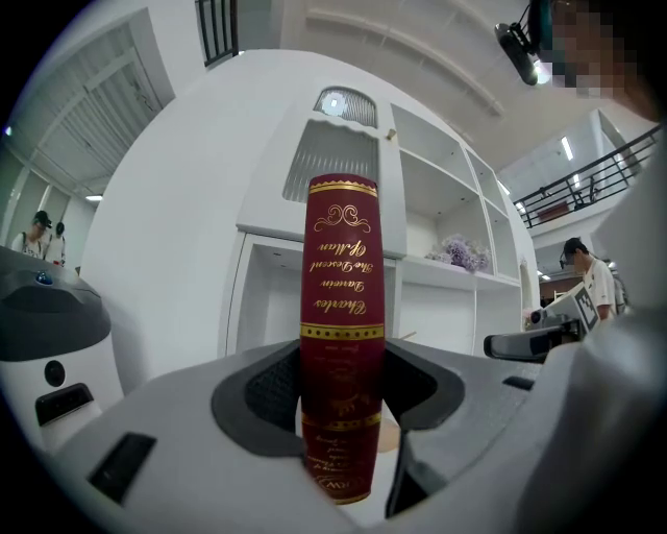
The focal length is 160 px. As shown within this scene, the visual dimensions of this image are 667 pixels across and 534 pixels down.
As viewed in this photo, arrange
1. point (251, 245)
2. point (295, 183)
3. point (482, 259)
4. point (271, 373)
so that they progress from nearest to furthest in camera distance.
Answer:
point (271, 373)
point (251, 245)
point (295, 183)
point (482, 259)

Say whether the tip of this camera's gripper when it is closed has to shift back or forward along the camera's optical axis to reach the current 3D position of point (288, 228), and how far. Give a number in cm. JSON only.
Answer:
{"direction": "forward", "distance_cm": 12.3}

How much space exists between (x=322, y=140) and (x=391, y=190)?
0.188 metres

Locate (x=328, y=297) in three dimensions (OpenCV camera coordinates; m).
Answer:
(-0.004, 0.019, 0.091)

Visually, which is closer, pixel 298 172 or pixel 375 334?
pixel 375 334

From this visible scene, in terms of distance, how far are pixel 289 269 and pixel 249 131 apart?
64.9 cm

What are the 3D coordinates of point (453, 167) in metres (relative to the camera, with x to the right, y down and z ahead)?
(0.544, -0.455, 0.551)

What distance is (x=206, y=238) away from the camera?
0.417m

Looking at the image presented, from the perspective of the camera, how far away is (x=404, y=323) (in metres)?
0.529

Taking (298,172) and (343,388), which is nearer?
(343,388)

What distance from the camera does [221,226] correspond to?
1.423 ft

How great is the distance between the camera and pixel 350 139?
31.2 centimetres

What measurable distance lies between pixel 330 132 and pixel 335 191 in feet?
1.078

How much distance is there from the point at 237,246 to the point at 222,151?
58.8 cm

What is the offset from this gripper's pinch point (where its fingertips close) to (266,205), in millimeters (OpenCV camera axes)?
(-119, -150, 122)

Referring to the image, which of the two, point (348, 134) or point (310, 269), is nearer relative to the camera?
point (310, 269)

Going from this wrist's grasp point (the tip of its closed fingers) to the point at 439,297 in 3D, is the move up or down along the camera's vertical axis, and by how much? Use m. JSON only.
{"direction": "down", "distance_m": 0.082}

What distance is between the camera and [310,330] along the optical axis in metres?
0.093

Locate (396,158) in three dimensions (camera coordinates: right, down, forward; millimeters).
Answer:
(149, -264, 325)

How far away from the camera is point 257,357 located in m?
0.073

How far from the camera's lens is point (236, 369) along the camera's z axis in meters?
0.058

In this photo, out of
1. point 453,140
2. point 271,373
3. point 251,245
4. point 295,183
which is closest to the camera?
point 271,373

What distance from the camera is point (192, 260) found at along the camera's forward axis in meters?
0.395

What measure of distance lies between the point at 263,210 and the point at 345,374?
0.801ft

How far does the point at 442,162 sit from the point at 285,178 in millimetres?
805

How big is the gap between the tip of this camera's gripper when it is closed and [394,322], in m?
0.189

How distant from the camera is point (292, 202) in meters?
0.243
